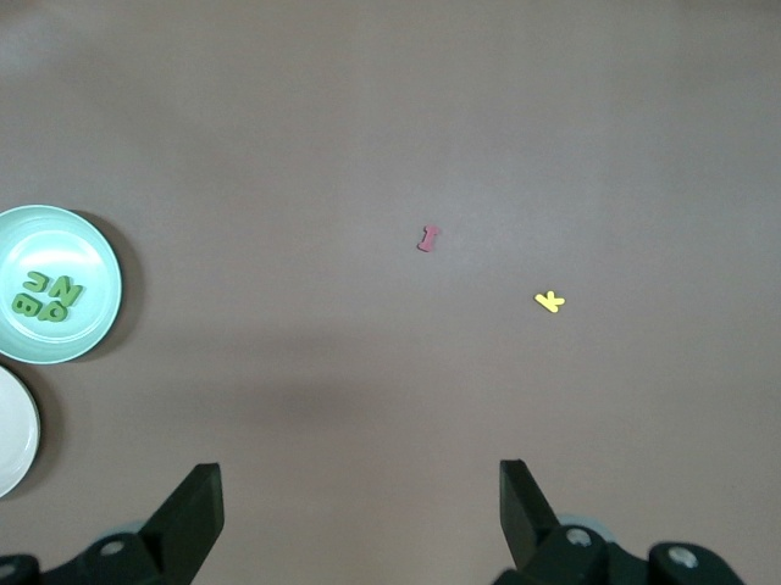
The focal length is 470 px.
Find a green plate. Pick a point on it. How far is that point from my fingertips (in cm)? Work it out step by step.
Where the fingertips would meet: at (361, 466), depth: about 16.4 cm
Green plate: at (61, 280), depth: about 59.9 cm
Ahead = object depth - fingertip depth = 59.9 - 16.4 = 43.5 cm
Right of the fingertips: about -41.4 cm
Down from the fingertips: about -7.7 cm
Straight-line distance = sqrt(ahead^2 + right^2 + down^2) = sqrt(43.5^2 + (-41.4)^2 + (-7.7)^2) = 60.5 cm
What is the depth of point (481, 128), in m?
0.60
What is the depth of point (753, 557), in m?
0.64
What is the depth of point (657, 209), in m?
0.61
